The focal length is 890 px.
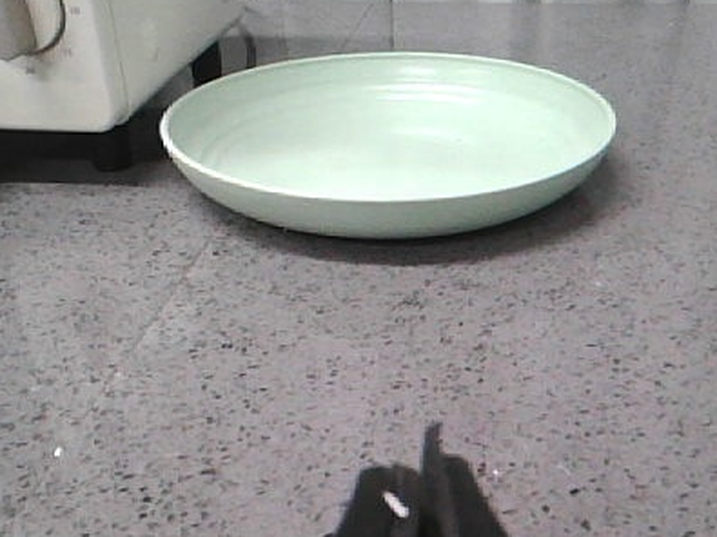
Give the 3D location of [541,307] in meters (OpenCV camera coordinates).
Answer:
(0.062, 0.013, 0.297)

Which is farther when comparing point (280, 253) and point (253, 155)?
point (253, 155)

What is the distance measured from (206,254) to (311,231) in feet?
0.136

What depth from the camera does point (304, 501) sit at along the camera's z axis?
0.721ft

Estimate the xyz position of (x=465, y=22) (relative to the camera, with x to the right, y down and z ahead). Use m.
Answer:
(0.080, -0.182, 0.664)

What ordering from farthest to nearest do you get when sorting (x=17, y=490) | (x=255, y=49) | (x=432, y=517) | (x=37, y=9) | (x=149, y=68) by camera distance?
1. (x=255, y=49)
2. (x=149, y=68)
3. (x=37, y=9)
4. (x=17, y=490)
5. (x=432, y=517)

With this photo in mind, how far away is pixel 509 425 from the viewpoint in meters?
0.242

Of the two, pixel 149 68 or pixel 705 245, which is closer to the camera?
pixel 705 245

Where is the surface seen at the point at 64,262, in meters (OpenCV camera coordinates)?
(-0.109, -0.002, 0.339)

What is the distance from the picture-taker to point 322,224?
326 millimetres

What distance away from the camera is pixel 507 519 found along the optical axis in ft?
0.693

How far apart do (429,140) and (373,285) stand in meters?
0.137

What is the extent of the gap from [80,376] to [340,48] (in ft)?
1.272

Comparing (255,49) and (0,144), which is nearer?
(0,144)

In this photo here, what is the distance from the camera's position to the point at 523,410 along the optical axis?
9.76 inches

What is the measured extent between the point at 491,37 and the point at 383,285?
36.2cm

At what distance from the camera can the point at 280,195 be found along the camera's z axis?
0.323 meters

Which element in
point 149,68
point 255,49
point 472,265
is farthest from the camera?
point 255,49

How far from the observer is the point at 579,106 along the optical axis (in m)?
0.418

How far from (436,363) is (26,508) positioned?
119 mm

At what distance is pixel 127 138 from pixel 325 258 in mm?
133

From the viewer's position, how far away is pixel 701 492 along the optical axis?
0.216 m

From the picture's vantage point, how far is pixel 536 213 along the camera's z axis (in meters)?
0.363
